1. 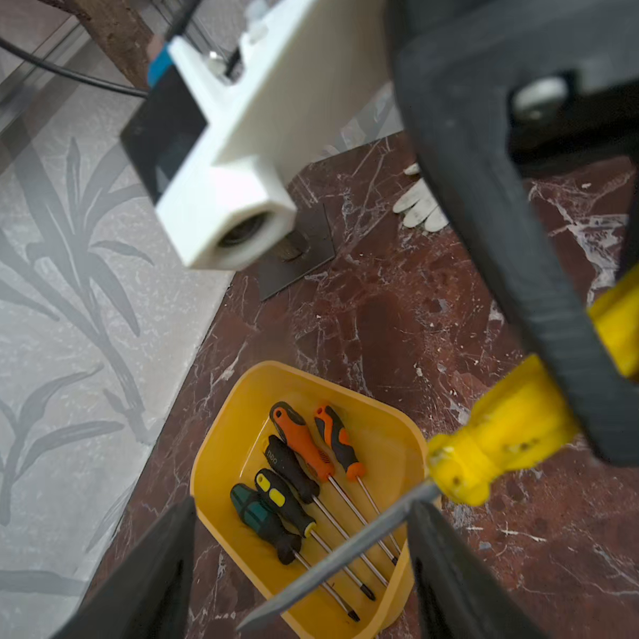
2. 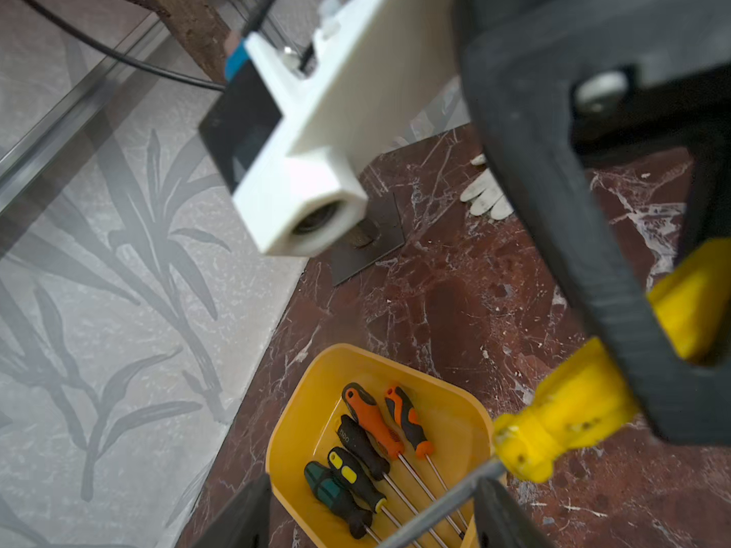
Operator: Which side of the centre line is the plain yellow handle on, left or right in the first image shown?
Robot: right
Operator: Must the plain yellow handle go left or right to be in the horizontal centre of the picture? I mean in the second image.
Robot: left
